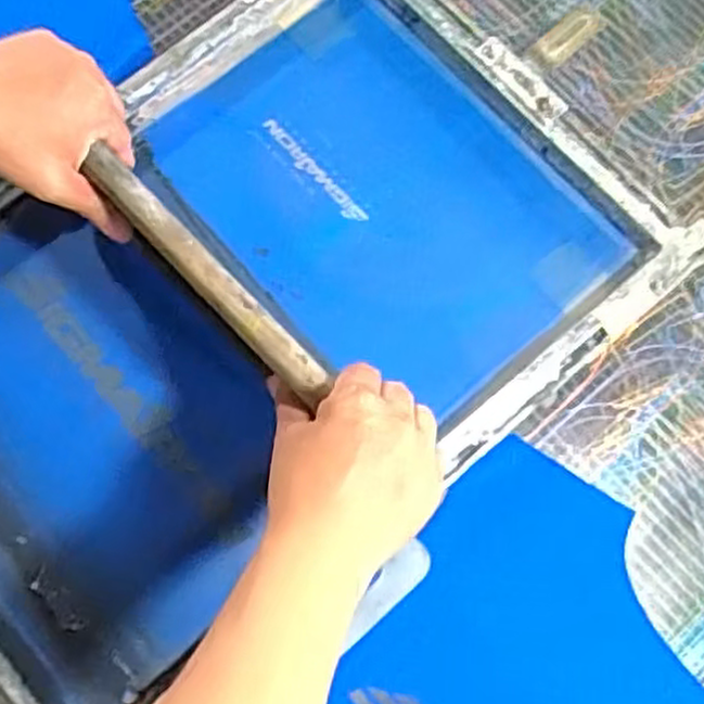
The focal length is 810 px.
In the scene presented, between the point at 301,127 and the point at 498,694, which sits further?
the point at 301,127

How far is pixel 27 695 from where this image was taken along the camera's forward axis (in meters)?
0.513

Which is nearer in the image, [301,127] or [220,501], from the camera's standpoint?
[220,501]

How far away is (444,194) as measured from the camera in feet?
2.257

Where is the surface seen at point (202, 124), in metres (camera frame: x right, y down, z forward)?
(-0.126, -0.189, 0.655)

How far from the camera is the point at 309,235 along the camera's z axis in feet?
2.130

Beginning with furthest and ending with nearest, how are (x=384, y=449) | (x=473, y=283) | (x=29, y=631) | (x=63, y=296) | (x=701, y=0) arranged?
(x=701, y=0) → (x=473, y=283) → (x=63, y=296) → (x=29, y=631) → (x=384, y=449)

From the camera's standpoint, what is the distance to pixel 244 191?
25.33 inches

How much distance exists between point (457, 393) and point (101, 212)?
299 millimetres

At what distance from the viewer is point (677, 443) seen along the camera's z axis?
0.663m

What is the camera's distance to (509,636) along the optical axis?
0.603 m

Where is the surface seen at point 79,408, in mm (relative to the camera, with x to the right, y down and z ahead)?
(-208, 43, 595)

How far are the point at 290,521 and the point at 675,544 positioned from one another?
1.164 ft

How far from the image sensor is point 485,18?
2.408 ft

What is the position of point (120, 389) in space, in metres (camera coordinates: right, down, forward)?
(-0.177, 0.029, 0.599)

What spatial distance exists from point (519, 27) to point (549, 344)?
295 mm

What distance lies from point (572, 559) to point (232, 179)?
0.380 metres

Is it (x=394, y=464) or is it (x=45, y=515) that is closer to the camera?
(x=394, y=464)

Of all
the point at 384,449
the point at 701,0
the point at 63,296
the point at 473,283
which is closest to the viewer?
the point at 384,449

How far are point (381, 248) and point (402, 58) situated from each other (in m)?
0.166

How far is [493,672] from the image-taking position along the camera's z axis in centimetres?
59.7

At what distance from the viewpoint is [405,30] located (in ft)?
2.289

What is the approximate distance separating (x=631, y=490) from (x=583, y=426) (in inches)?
2.20
